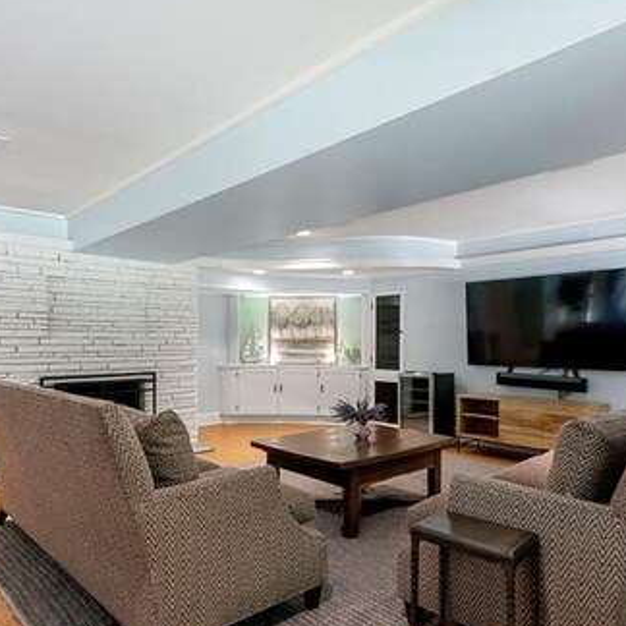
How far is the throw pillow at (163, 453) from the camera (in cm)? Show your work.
Endpoints: (157, 413), (181, 483)
Real span ≈ 28.2 cm
Apparent span = √((181 - 157)² + (483 - 413)²) = 74 px
Focal length ≈ 520 px
Depth = focal length · real span / apparent span = 520 · 28.2 / 74 = 198.2 cm
